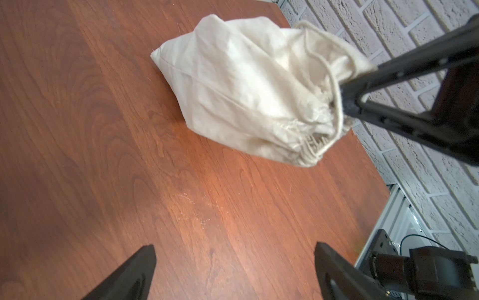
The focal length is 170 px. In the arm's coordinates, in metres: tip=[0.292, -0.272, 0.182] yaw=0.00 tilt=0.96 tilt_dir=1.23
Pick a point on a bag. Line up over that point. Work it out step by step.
Bag: at (253, 76)
Going straight down, the gripper lands at: (184, 240)
Offset right in the image ≈ 0.015 m
Offset up in the image ≈ 0.126 m
Image right, in the arm's axes = (cos(yaw), sin(yaw)) = (cos(0.00), sin(0.00)) = (1.000, 0.000)
Image up, in the arm's axes = (-sin(yaw), cos(yaw)) = (0.000, 1.000)
Move = offset right * image right + offset up * image up = 0.015 * (1.000, 0.000) + 0.126 * (0.000, 1.000) = (0.015, 0.126) m
Target = tip + move = (0.292, -0.272) + (0.015, 0.126) = (0.307, -0.146) m
Distance to move = sqrt(0.015^2 + 0.126^2) = 0.127 m
Lined up already (within 0.02 m)? 0.127 >= 0.02, so no
